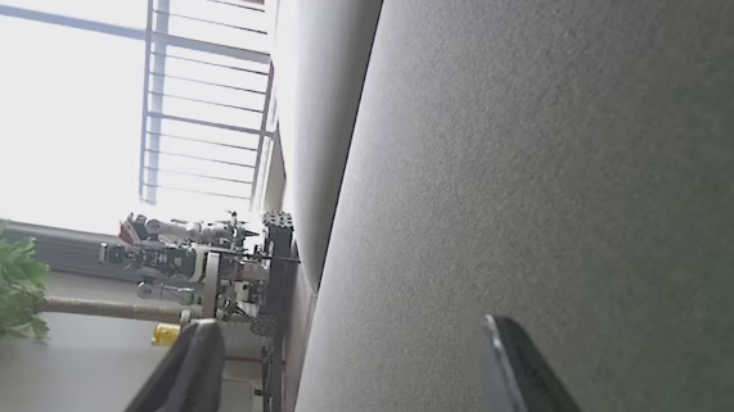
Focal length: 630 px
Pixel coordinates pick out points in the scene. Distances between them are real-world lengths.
The estimated distance from the spot at pixel (516, 277) to the spot at pixel (431, 360) is 76 millimeters.
From the viewpoint of this photo, the spot at pixel (431, 360) is 254 millimeters away.
The depth of the spot at pixel (381, 339) is 327 millimeters.
